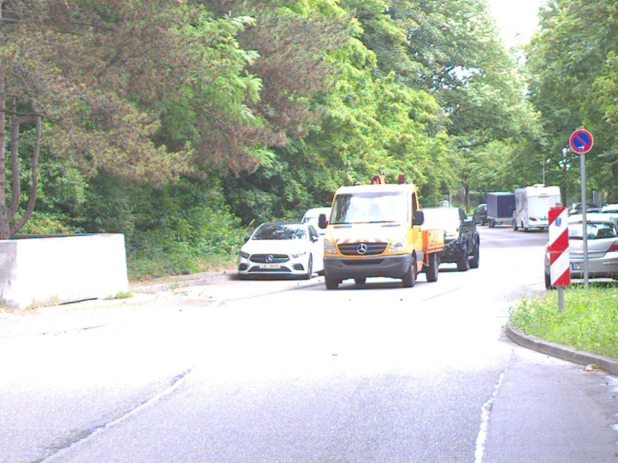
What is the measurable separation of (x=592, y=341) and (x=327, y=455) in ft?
30.7

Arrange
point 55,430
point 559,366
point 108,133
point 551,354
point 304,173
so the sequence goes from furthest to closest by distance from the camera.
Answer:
point 304,173 > point 108,133 > point 551,354 > point 559,366 > point 55,430

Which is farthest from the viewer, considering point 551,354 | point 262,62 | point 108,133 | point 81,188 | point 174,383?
point 262,62

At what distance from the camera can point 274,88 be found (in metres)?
46.4

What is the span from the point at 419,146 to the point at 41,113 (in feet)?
114

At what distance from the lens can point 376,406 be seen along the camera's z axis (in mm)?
16168

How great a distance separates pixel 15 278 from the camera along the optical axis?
1187 inches

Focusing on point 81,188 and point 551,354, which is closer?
point 551,354

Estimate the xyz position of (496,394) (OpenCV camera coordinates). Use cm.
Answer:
(159, 137, 1736)

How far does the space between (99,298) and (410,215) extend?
1423 centimetres

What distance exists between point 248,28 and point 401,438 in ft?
109

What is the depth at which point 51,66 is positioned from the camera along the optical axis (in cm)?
3494

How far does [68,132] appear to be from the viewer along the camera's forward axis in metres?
36.2

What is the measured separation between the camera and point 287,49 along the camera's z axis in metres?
49.3

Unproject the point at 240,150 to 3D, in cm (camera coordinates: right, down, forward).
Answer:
(-174, -204, 5230)

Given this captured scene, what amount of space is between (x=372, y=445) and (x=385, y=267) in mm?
30940

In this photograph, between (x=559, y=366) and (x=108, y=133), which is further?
(x=108, y=133)

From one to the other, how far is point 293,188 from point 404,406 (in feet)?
159

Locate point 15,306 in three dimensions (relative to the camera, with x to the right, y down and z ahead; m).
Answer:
(-4.25, 1.08, 30.02)

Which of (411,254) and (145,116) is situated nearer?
(145,116)

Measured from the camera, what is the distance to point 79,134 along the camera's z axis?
117 feet

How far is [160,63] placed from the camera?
37847mm

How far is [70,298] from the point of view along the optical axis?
104 feet
